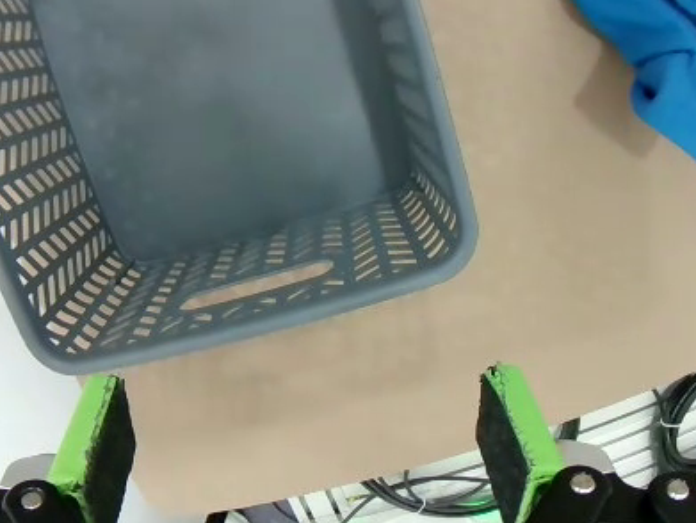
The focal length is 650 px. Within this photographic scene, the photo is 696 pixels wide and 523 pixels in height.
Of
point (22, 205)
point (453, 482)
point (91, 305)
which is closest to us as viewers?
point (22, 205)

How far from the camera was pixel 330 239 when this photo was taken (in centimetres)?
35.6

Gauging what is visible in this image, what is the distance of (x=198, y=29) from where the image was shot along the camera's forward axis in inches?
14.01

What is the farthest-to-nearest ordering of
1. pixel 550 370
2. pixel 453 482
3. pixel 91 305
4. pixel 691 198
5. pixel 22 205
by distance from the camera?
pixel 453 482
pixel 550 370
pixel 691 198
pixel 91 305
pixel 22 205

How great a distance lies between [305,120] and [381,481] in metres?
0.399

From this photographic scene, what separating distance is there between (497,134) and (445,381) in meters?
0.175

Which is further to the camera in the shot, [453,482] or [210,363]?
[453,482]

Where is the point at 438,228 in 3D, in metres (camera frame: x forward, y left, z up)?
(0.311, -0.044, 0.016)

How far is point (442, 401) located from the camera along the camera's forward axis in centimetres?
45.0

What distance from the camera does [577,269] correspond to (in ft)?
1.368

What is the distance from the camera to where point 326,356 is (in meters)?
0.436

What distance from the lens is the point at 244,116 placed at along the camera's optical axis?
37.5cm

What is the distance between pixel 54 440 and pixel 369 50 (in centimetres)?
64.0

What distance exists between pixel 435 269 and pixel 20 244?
203mm

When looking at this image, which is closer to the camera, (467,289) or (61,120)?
(61,120)

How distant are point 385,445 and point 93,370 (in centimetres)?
23.9

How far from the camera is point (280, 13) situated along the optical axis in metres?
0.353

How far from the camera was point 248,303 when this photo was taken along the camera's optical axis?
31.0 centimetres

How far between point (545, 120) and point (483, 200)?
64 millimetres

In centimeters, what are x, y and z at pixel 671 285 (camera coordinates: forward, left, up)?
(42.4, -23.1, -2.1)

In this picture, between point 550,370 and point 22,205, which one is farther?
point 550,370

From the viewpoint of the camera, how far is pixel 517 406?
0.125 metres

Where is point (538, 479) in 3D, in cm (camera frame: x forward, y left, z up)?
(10.6, -3.3, -3.9)
